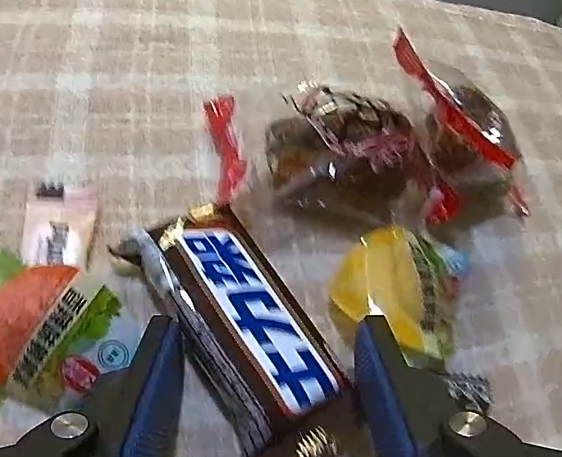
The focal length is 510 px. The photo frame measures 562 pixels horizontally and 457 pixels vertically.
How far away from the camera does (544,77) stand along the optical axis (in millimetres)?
256

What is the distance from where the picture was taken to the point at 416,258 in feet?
0.476

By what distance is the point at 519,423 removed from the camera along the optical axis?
0.144 metres

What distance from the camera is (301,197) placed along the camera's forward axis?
15.1 centimetres

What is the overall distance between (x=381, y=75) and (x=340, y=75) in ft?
0.067

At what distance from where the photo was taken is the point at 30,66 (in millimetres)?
164

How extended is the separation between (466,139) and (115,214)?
0.355 ft

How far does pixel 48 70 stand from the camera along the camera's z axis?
16.5 centimetres

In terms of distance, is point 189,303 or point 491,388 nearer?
point 189,303

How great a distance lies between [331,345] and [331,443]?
33 millimetres

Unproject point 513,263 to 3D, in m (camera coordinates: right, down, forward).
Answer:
(0.089, 0.014, 0.178)

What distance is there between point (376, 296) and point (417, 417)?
0.180ft

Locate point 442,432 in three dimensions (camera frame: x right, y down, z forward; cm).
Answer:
(2.8, 3.5, 7.8)

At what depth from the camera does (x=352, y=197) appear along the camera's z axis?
0.489 ft

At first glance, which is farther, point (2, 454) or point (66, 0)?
point (66, 0)

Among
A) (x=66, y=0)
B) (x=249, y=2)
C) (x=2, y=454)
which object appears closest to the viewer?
(x=2, y=454)

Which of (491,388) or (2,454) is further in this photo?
(491,388)

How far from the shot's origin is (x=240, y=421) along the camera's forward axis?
0.376ft

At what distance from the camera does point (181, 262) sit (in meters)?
0.123

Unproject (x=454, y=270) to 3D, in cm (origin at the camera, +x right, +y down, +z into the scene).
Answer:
(5.4, 1.3, 14.9)

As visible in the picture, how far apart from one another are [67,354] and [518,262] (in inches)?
6.26

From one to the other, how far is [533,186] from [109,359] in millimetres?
185

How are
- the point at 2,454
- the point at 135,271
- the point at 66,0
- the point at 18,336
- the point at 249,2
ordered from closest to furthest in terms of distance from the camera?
the point at 2,454 → the point at 18,336 → the point at 135,271 → the point at 66,0 → the point at 249,2
